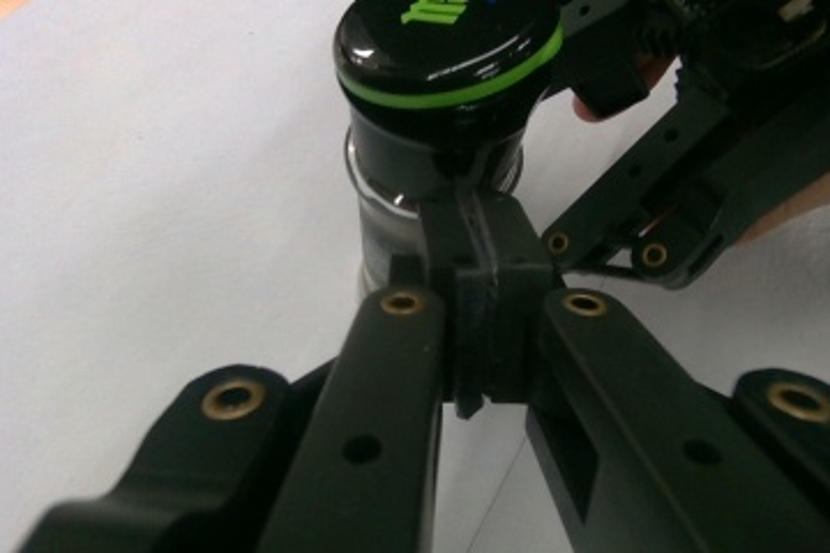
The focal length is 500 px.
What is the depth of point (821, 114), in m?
0.09
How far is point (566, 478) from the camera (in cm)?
7.6
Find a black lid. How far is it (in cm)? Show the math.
Pixel: (429, 54)
Opposite edges: (335, 54), (554, 54)
Apparent size = 554 - 335 = 219 px
True size ~ 3.8 cm
Depth = focal length * true size / apparent size = 500 * 3.8 / 219 = 8.7 cm
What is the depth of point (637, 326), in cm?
7.2
